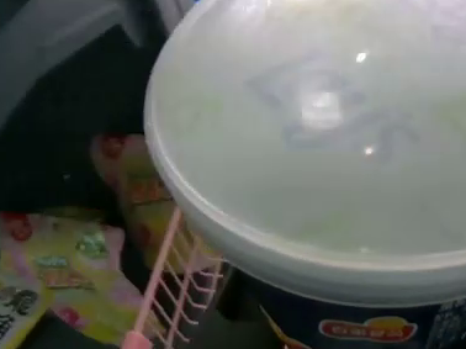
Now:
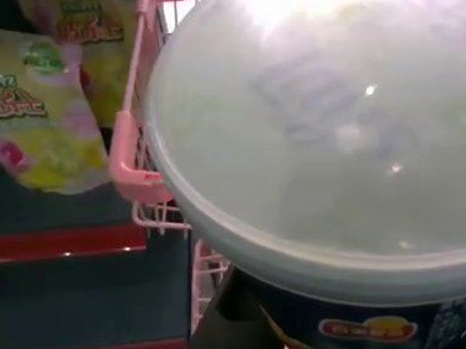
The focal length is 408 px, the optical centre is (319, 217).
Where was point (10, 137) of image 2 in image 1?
[68, 303]
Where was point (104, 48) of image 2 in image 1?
[162, 206]
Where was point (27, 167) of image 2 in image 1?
[83, 325]
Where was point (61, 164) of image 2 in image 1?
[111, 325]
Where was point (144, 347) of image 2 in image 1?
out of view
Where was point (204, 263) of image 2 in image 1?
out of view
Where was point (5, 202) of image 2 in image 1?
out of view
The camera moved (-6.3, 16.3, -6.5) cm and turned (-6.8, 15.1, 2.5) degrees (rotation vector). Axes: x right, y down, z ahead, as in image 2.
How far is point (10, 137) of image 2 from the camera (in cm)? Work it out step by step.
Match in image 1: (68, 303)
Lens distortion: small
Corrected for the turn = (68, 303) rotated by (6.8, -15.1, -2.5) degrees = (-101, 283)
Disparity in y = 283 - 137 = 146 px
Pixels from centre = 283 - 217 = 66 px
Depth = (focal length * move down - pixels from centre * move ahead) / disparity = (408 * 16.3 - 66 * (-6.5)) / 146 = (6650.4 - (-429)) / 146 = 7079.4 / 146 = 48.5 cm
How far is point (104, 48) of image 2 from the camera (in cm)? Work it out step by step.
Match in image 1: (162, 206)
Lens distortion: small
Corrected for the turn = (162, 206) rotated by (6.8, -15.1, -2.5) degrees = (17, 162)
Disparity in y = 162 - 48 = 114 px
Pixels from centre = 162 - 217 = -55 px
Depth = (focal length * move down - pixels from centre * move ahead) / disparity = (408 * 16.3 - (-55) * (-6.5)) / 114 = (6650.4 - 357.5) / 114 = 6292.9 / 114 = 55.2 cm
